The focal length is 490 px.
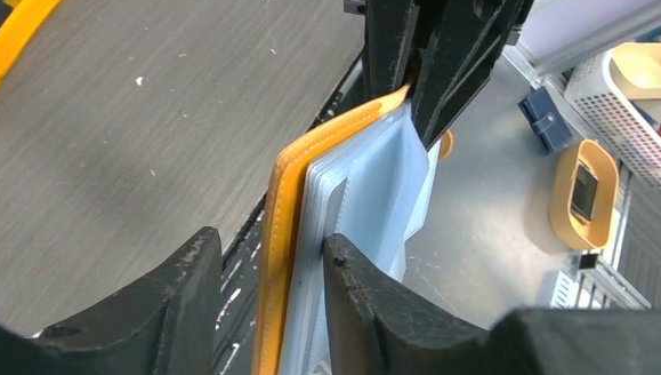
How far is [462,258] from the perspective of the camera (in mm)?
722

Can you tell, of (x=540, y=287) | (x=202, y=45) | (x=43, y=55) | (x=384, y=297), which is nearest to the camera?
(x=384, y=297)

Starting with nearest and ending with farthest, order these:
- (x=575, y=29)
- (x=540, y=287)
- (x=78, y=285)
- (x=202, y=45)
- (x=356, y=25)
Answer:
1. (x=78, y=285)
2. (x=202, y=45)
3. (x=356, y=25)
4. (x=540, y=287)
5. (x=575, y=29)

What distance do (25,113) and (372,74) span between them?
1.368 feet

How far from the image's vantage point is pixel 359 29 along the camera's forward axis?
28.57 inches

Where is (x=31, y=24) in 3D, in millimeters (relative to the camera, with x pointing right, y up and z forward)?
(-292, 159, 447)

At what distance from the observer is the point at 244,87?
59.8 cm

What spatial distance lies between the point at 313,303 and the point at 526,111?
2.682 feet

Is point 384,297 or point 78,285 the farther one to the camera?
point 78,285

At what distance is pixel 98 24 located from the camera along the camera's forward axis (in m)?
0.516

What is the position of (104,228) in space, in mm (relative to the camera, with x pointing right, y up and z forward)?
(-226, -41, 471)

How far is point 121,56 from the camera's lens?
52.2 centimetres

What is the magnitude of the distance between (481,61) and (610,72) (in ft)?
2.667

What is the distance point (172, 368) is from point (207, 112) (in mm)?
515

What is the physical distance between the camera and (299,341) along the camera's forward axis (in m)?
0.156

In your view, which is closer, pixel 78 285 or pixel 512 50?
pixel 78 285

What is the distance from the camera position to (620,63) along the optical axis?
3.067 ft

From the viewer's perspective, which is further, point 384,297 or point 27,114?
point 27,114

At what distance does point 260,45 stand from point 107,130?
23.1cm

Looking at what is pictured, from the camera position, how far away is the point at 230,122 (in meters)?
0.576

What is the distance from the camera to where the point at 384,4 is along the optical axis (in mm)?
174

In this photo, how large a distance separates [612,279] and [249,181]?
2.130 ft

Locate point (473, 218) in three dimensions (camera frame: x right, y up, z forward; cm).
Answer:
(20.7, -4.6, 75.4)
